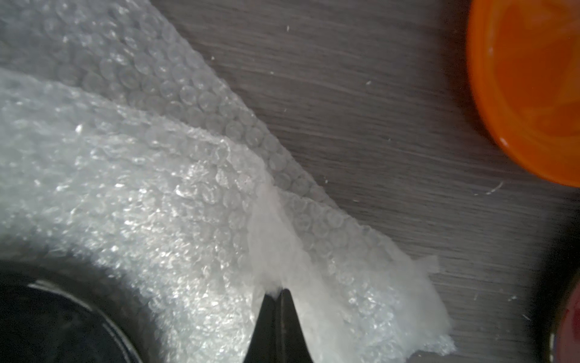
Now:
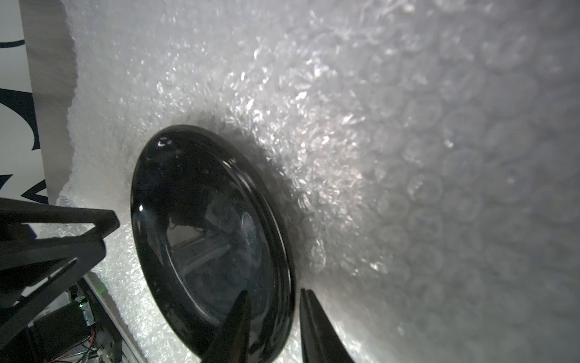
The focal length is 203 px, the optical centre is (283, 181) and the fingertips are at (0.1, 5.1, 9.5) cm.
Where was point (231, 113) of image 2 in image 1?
[57, 240]
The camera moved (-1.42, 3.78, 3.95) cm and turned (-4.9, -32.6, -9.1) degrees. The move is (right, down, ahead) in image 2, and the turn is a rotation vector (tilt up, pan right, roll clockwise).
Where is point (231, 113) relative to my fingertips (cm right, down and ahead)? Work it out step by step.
In image 1: (57, 240)
Lens distortion: small, but non-square pixels can throw off triangulation
Estimated depth ≈ 11.7 cm
Right of the camera ≈ -3.0 cm
Down from the camera ≈ -3.7 cm
Offset = (right, down, depth) − fingertips = (-3.0, -3.7, 11.7) − (0.1, 5.1, 9.5) = (-3.1, -8.8, 2.2) cm
Is that point where the fingertips would close? no
